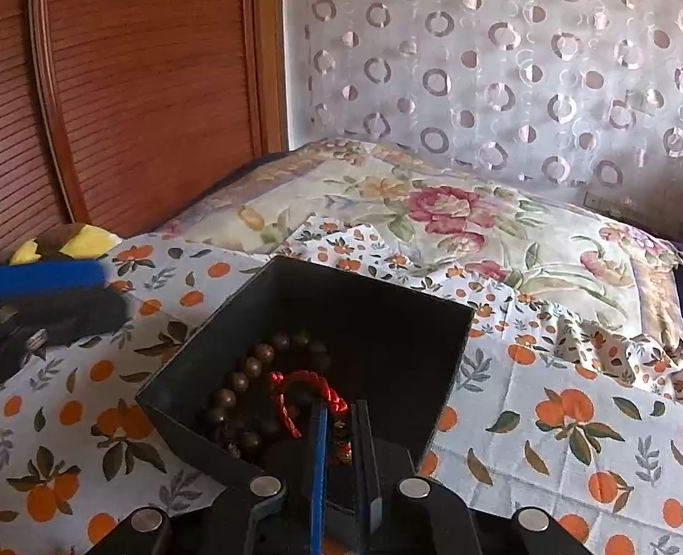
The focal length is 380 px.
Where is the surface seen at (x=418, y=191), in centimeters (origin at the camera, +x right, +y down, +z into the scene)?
(23.1, -26.3, 112.7)

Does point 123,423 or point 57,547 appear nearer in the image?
point 57,547

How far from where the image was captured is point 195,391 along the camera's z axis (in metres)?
0.190

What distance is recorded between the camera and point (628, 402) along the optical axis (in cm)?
19.9

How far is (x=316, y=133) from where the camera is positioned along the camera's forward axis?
2.210 meters

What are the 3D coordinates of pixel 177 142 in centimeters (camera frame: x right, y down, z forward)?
(-46.0, -39.3, 96.9)

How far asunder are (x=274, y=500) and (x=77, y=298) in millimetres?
93

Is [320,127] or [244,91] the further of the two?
[320,127]

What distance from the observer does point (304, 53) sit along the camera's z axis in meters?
1.945

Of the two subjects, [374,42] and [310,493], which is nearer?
[310,493]

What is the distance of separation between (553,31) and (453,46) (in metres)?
0.516

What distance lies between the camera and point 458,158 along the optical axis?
75.45 inches

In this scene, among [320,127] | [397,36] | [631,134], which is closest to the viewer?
[631,134]

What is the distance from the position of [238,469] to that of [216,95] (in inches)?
45.93

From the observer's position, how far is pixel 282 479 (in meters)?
0.076

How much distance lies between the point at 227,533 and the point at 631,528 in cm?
21.7

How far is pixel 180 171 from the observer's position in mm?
1013

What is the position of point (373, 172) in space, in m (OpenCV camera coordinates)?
(0.103, -0.342, 1.207)

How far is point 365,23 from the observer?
5.613 feet

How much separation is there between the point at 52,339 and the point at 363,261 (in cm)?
70.6

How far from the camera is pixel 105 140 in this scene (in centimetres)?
75.2

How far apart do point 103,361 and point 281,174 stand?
36.93 inches

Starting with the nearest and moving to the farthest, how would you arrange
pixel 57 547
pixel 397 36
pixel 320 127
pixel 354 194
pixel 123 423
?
pixel 57 547, pixel 123 423, pixel 354 194, pixel 397 36, pixel 320 127
